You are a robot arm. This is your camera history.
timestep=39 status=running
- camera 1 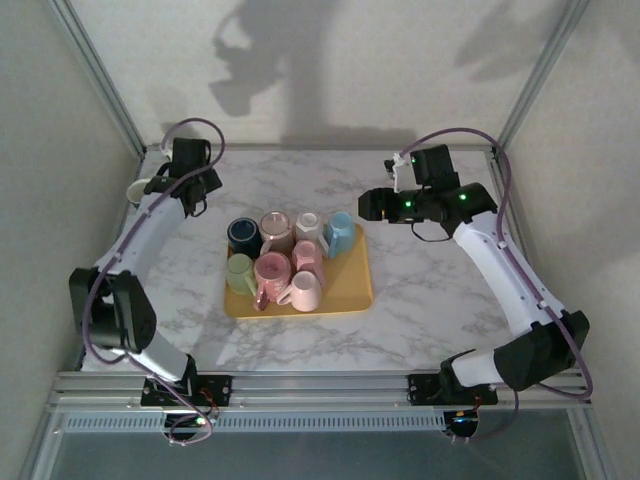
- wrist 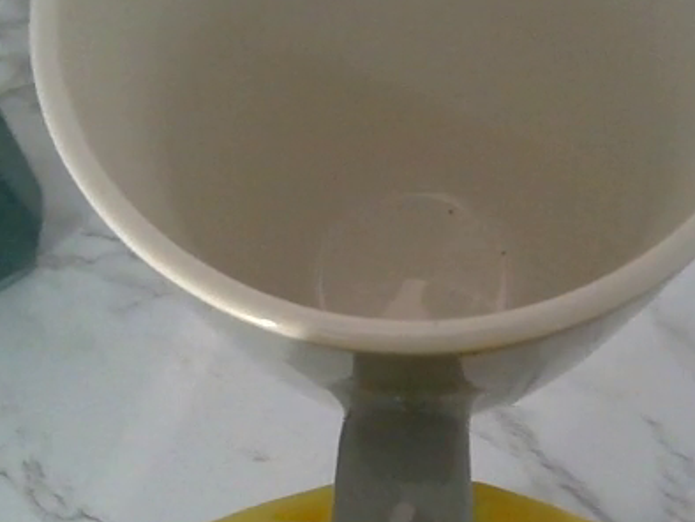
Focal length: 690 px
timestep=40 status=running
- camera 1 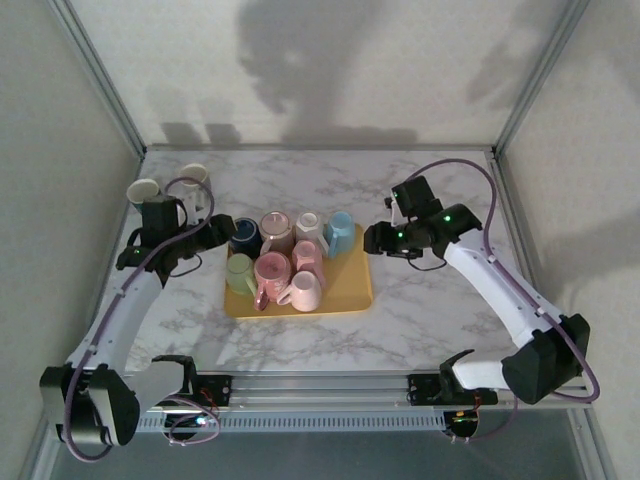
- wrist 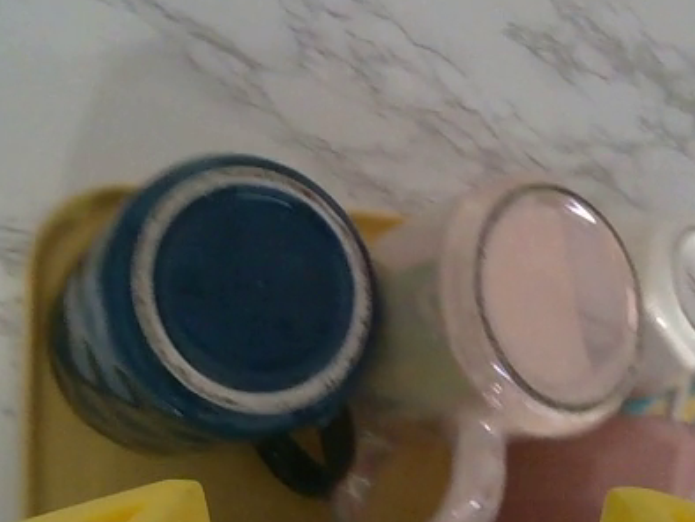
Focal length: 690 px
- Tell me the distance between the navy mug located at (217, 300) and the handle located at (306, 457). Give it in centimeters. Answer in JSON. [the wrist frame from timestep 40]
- {"estimate_cm": 9.5}
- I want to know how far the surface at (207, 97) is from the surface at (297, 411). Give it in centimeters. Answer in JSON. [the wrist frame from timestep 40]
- {"estimate_cm": 16.3}
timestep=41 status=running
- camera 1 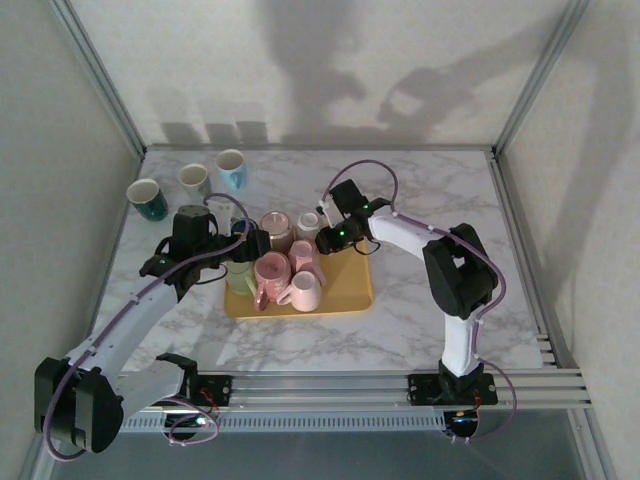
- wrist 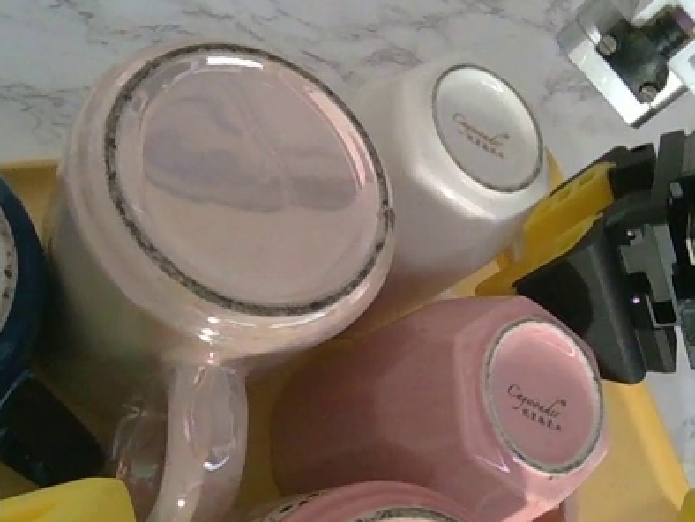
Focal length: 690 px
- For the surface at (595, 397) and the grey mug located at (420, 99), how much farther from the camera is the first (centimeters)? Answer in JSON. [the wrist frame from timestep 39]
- {"estimate_cm": 19.1}
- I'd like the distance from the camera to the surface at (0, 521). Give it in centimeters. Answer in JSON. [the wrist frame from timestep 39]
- {"estimate_cm": 27.0}
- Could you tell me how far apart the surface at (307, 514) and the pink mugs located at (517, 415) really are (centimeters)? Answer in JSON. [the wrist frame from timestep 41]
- {"estimate_cm": 7.1}
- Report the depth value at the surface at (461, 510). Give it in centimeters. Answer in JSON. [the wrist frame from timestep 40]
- {"estimate_cm": 19.8}
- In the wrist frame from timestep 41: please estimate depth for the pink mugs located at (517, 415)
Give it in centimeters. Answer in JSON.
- {"estimate_cm": 19.1}
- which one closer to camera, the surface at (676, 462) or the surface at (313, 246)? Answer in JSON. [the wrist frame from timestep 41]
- {"estimate": "surface at (313, 246)"}
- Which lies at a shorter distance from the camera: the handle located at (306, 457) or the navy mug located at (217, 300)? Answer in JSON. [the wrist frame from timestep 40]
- {"estimate": "navy mug"}
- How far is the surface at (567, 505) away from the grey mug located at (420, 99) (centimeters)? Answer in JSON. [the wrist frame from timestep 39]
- {"estimate_cm": 23.5}
